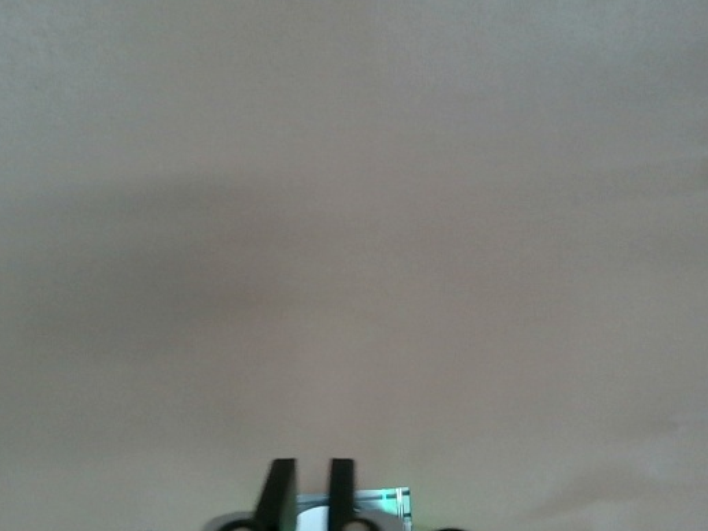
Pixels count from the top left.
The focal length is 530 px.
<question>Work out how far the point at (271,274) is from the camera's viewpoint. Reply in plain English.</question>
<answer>It's about 57.1 cm away.</answer>
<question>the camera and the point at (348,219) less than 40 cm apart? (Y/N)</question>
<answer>N</answer>
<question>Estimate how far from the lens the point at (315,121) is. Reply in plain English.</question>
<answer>The point at (315,121) sits about 51.6 cm away.</answer>
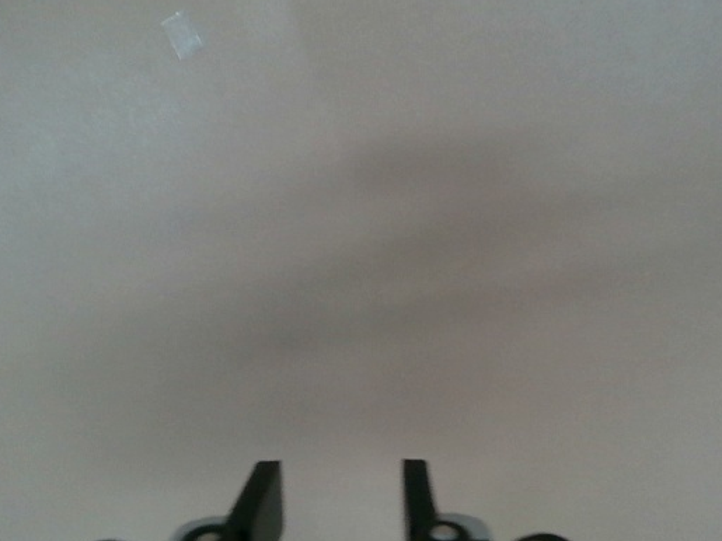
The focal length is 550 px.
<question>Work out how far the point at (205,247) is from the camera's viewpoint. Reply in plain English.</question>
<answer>It's about 48.5 cm away.</answer>
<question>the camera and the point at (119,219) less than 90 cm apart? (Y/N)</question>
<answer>Y</answer>
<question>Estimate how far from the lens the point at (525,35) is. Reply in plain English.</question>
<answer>The point at (525,35) sits about 36.2 cm away.</answer>
